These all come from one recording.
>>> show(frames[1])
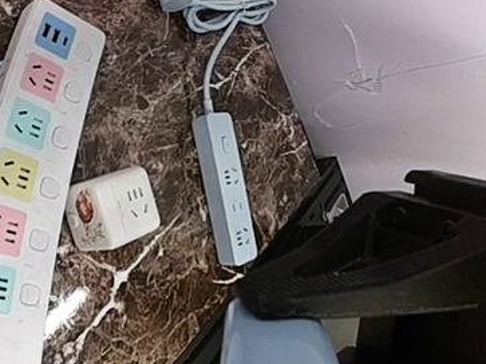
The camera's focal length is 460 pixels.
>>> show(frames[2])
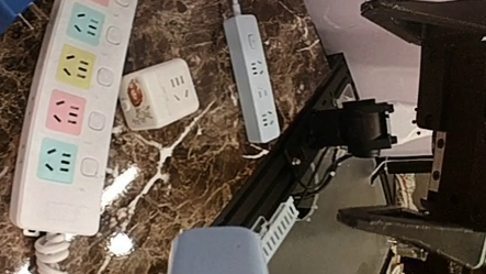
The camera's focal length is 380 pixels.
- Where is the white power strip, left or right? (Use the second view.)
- left
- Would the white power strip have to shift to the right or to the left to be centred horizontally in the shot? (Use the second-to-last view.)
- right
